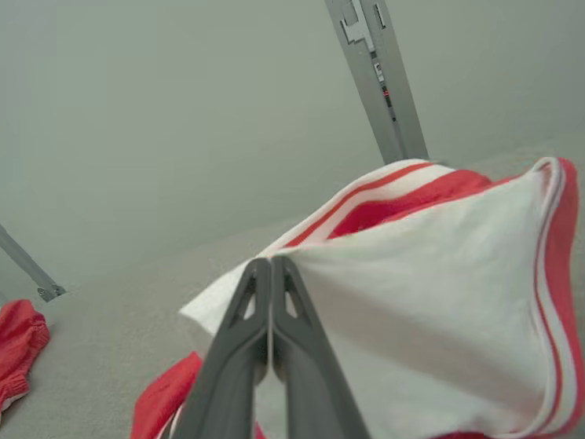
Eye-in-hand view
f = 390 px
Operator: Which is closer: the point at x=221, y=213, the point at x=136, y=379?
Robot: point at x=136, y=379
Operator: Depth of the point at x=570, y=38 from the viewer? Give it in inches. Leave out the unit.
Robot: 21.4
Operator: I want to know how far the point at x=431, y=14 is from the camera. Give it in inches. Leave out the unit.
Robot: 21.9
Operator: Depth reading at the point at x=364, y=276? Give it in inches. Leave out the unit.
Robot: 4.4
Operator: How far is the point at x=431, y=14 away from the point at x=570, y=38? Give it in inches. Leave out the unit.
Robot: 7.2
